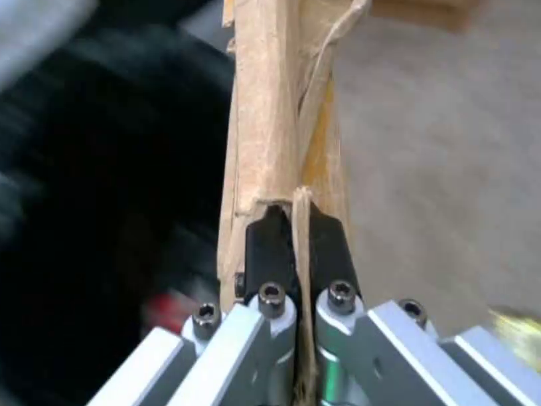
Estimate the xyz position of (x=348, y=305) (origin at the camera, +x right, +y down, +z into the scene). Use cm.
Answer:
(2.2, 2.2, 9.2)

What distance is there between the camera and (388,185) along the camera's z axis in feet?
2.10

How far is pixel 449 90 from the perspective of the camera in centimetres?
76.5

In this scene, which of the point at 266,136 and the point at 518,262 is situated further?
the point at 518,262

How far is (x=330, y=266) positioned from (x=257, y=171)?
45mm

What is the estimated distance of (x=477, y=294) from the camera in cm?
49.2

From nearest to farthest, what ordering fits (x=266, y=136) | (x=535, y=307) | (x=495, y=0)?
1. (x=266, y=136)
2. (x=535, y=307)
3. (x=495, y=0)

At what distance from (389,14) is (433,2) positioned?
128 millimetres

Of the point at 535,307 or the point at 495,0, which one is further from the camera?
the point at 495,0

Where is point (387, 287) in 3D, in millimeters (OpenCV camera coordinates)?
(187, 102, 522)

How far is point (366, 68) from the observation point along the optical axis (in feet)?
2.87

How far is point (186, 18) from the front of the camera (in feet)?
2.33

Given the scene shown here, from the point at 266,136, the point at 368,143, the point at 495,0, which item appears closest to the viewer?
the point at 266,136

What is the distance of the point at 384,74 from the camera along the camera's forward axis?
84.9 cm

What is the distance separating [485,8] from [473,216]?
0.61 metres

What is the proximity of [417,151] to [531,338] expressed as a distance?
0.32m

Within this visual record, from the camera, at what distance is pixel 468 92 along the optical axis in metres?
0.75

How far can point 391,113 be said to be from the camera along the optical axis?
755mm

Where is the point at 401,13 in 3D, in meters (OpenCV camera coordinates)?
(0.381, -0.413, 0.963)

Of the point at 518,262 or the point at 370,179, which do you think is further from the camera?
the point at 370,179

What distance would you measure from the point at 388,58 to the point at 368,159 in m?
0.32

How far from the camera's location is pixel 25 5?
468 millimetres
